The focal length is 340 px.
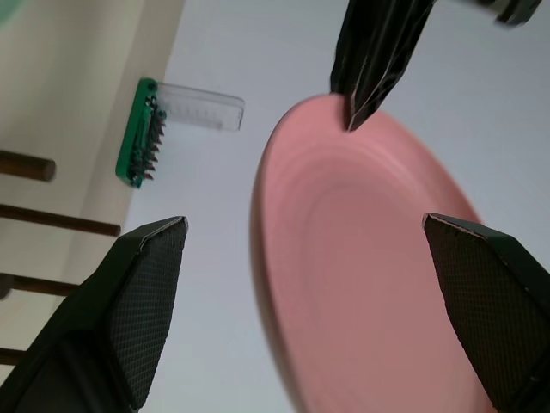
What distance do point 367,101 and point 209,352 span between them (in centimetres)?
50.1

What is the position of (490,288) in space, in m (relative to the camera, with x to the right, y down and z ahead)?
(0.047, 0.017, 0.072)

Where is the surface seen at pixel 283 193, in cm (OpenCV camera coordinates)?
(0.5, -0.6, 14.9)

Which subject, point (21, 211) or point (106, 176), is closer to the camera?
point (21, 211)

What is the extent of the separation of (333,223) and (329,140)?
0.164 ft

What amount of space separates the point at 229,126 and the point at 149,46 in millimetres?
178

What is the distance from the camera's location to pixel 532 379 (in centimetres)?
6.2

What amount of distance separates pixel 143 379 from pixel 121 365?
1.1cm

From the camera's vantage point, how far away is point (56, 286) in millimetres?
188

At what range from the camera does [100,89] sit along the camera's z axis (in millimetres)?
356

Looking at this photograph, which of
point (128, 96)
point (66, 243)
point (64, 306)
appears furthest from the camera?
point (128, 96)

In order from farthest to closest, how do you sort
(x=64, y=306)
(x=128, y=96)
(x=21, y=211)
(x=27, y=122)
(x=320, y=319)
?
(x=128, y=96)
(x=27, y=122)
(x=21, y=211)
(x=320, y=319)
(x=64, y=306)

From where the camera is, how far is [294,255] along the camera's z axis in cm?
14.1

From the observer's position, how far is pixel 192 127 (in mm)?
617

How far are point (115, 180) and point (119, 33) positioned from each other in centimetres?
19.1

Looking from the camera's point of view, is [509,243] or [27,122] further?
[27,122]

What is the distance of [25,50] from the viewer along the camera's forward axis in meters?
0.23

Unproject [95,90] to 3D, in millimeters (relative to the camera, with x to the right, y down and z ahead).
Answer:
(-181, -120, 347)

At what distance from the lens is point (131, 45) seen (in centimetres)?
42.2

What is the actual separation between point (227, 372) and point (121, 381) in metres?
0.54

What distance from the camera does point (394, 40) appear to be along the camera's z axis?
0.463 ft

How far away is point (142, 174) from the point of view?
53.9 centimetres
